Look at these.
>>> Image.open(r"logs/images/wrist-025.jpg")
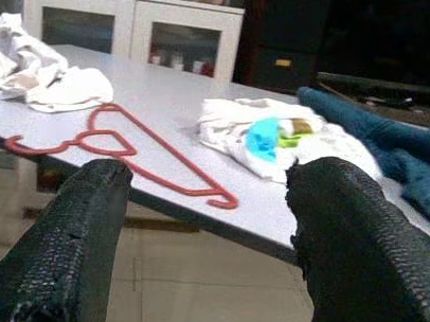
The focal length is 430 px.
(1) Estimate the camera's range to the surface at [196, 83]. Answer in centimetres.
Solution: 104.6 centimetres.
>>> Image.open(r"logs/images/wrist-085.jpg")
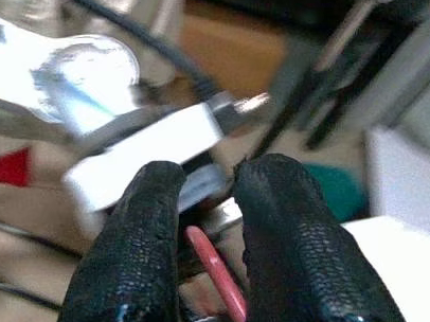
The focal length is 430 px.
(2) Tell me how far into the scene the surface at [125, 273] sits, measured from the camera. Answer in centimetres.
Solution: 6.2 centimetres.
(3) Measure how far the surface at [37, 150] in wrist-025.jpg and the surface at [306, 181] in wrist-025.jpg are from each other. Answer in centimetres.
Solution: 42.5 centimetres.
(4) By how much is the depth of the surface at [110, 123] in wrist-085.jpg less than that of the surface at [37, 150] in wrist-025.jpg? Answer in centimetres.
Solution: 27.5 centimetres.
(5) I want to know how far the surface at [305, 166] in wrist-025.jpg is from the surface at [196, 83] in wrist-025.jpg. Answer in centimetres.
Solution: 96.8 centimetres.
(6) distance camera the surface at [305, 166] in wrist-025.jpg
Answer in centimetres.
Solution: 10.1 centimetres.
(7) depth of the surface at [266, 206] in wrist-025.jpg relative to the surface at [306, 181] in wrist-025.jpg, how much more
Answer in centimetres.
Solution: 34.8 centimetres.
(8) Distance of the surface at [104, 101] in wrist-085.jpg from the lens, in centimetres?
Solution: 19.5 centimetres.
